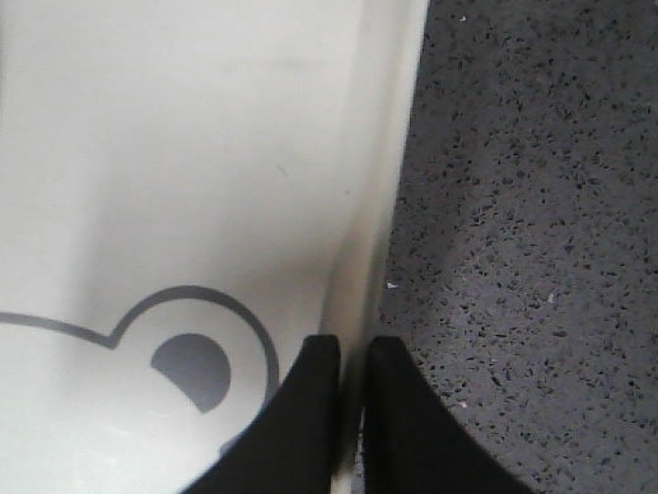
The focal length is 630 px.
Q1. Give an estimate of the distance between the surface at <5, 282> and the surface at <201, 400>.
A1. Approx. 51 mm

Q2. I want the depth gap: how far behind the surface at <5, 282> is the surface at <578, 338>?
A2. Approx. 93 mm

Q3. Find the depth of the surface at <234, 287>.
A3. Approx. 147 mm

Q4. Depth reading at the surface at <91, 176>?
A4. Approx. 144 mm

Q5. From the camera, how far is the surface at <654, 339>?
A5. Approx. 236 mm

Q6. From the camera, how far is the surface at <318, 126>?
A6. Approx. 144 mm

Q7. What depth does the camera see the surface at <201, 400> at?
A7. Approx. 143 mm

